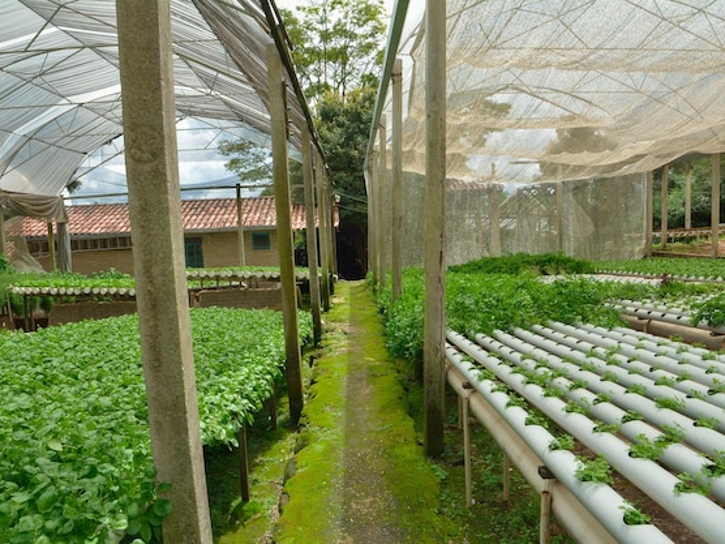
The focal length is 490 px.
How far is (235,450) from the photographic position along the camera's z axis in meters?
4.77

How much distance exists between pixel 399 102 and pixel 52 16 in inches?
311

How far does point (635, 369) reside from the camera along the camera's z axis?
3.43 metres

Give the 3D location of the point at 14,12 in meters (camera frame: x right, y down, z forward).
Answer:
(-6.98, -5.21, 9.86)

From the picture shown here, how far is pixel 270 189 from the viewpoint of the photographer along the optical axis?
23687mm

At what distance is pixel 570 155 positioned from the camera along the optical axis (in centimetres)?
1233

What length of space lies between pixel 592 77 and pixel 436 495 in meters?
7.71

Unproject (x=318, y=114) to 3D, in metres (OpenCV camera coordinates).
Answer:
(-2.15, -7.78, 24.22)

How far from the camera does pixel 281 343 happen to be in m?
5.94

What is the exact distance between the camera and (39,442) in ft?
7.73

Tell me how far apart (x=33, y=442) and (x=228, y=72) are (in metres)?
10.8

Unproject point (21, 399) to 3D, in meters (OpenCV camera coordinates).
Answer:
(-2.19, 0.82, 3.15)

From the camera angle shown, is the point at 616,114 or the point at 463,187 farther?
the point at 463,187

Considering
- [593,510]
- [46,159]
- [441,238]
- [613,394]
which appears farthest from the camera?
[46,159]

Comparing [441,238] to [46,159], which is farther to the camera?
[46,159]

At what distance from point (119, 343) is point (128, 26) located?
4.26 m

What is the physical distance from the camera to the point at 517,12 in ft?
19.8

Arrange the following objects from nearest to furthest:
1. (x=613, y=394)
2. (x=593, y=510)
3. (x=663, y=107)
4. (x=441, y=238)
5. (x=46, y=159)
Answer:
(x=593, y=510)
(x=613, y=394)
(x=441, y=238)
(x=663, y=107)
(x=46, y=159)

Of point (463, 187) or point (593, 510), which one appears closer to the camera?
point (593, 510)

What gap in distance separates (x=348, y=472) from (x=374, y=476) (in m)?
0.23

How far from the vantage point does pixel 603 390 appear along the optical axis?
3.09m

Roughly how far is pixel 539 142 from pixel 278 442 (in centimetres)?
1030

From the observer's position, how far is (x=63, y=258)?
65.7 feet
